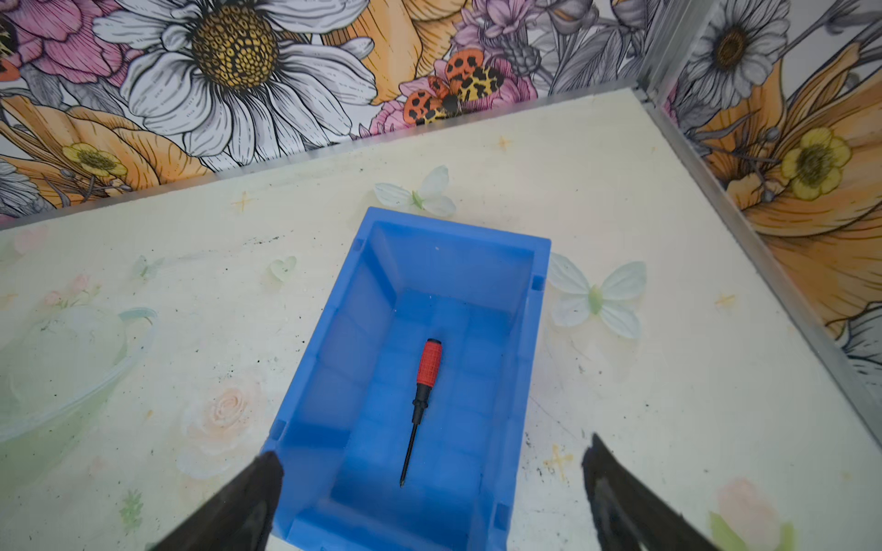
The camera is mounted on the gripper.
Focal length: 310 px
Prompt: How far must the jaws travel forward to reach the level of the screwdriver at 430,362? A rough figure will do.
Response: 17 cm.

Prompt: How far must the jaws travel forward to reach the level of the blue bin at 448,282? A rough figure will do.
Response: 22 cm.

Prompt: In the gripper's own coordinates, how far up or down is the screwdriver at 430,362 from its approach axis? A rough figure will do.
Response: Down 10 cm.

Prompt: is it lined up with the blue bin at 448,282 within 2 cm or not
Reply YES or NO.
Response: NO.

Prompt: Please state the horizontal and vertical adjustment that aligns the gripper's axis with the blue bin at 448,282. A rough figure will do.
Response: Right 2 cm, then down 5 cm.

